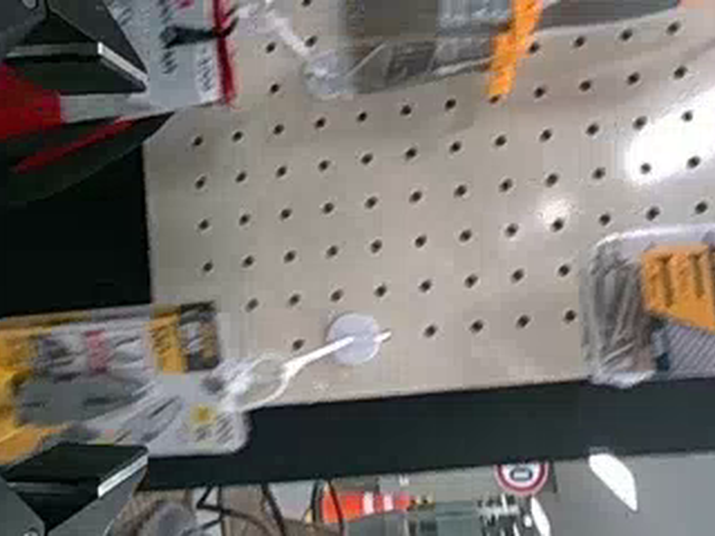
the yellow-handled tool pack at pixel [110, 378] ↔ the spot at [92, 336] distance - 22 millimetres.
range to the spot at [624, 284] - 203 millimetres.
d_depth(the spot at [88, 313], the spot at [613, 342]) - 59 millimetres.
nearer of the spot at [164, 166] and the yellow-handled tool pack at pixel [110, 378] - The yellow-handled tool pack at pixel [110, 378].
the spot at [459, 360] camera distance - 305 millimetres.
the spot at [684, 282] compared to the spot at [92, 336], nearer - The spot at [684, 282].
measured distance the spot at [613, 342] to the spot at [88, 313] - 258 millimetres.
